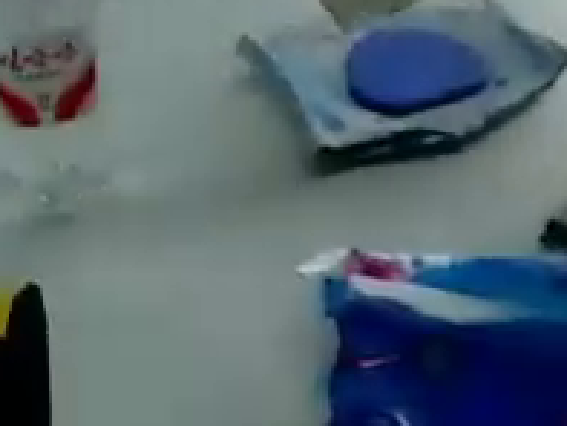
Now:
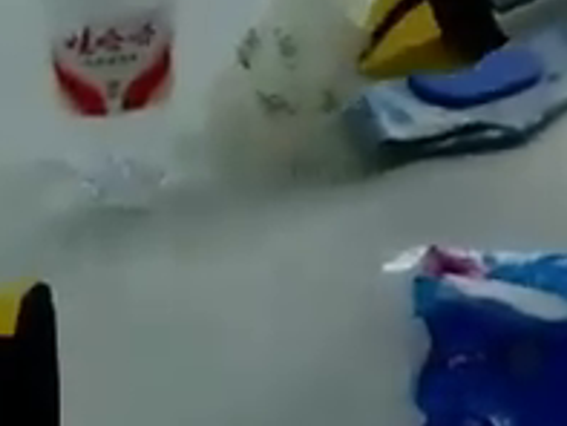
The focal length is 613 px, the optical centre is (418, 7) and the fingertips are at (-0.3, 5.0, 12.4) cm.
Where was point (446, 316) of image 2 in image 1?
[353, 317]
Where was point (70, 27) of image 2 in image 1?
[0, 46]
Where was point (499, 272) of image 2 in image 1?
[423, 274]
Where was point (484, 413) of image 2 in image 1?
[392, 412]
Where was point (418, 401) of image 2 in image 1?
[328, 400]
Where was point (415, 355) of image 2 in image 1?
[325, 355]
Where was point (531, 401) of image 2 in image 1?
[441, 401]
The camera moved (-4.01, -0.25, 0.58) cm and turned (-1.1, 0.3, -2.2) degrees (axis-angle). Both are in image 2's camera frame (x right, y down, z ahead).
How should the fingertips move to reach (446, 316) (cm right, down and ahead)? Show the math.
Same point in image 1: (353, 317)
Lens distortion: too large to triangulate
Depth by eye ≈ 20.6 cm
Right of the camera ≈ 1.0 cm
Down from the camera ≈ 11.4 cm
Offset = (right, down, depth) − fingertips = (1.0, 11.4, 20.6) − (-0.3, 5.0, 12.4) = (1.3, 6.4, 8.2) cm
Is that point where the fingertips would close? no
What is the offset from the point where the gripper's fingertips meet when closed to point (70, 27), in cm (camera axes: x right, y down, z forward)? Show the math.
Same point in image 1: (0, 46)
Lens distortion: too large to triangulate
Depth by eye ≈ 19.2 cm
Right of the camera ≈ -12.3 cm
Down from the camera ≈ 0.7 cm
Offset = (right, down, depth) − fingertips = (-12.3, 0.7, 19.2) − (-0.3, 5.0, 12.4) = (-12.0, -4.3, 6.8) cm
Is that point where the fingertips would close? no
